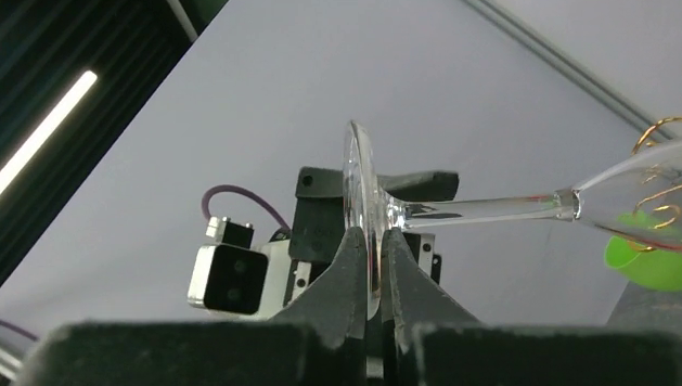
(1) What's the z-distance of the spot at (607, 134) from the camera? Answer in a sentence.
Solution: The camera's distance to the spot at (607, 134) comes out to 93.1 centimetres.
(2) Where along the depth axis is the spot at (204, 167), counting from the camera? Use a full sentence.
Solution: From the look of it, the spot at (204, 167) is 87.7 centimetres from the camera.
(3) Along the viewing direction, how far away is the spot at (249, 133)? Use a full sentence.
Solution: The z-distance from the camera to the spot at (249, 133) is 88.5 centimetres.
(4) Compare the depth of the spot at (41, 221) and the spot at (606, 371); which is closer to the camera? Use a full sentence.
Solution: When the spot at (41, 221) and the spot at (606, 371) are compared by distance to the camera, the closer is the spot at (606, 371).
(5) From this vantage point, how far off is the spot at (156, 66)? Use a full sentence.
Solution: Relative to the camera, the spot at (156, 66) sits at a depth of 312.8 centimetres.
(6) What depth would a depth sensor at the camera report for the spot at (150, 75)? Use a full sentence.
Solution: Along the camera's viewing axis, the spot at (150, 75) is 312.2 centimetres out.
